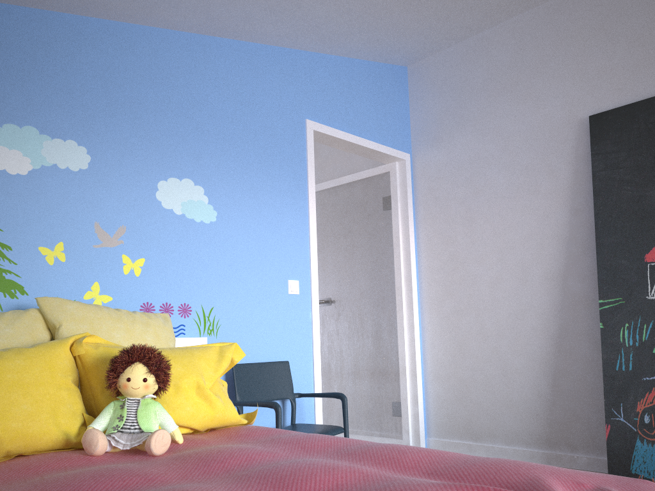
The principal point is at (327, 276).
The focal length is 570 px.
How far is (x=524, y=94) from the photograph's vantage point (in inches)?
142

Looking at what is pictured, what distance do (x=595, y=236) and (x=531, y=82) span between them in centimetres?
111

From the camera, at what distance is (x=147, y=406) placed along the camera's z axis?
170 centimetres

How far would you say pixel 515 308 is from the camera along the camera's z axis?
356 centimetres

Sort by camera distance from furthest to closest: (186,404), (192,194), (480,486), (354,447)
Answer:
(192,194) > (186,404) > (354,447) > (480,486)

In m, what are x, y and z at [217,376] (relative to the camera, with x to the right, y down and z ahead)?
(-0.40, 0.36, 2.03)

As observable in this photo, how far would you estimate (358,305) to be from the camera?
4.33 m

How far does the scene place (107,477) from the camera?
1.27 meters

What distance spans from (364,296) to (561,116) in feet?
5.95

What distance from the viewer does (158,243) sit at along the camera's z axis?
2.69 m

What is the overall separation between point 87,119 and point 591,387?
2.96 metres

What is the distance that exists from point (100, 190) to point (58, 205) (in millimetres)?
200

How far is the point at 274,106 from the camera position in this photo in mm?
3307

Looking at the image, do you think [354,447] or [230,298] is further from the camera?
[230,298]

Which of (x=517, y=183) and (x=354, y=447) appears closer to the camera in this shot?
(x=354, y=447)

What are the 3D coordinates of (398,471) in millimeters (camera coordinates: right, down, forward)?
(166, 457, 1328)

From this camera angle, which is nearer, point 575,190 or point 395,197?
point 575,190

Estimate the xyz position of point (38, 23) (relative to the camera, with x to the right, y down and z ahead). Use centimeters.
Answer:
(-123, -108, 241)

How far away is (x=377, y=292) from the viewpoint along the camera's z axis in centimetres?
422

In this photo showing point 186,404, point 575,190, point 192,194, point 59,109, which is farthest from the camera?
point 575,190

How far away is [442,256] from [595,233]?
3.54 ft

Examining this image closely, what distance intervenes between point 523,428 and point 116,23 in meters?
3.16

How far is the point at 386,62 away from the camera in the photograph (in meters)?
4.11
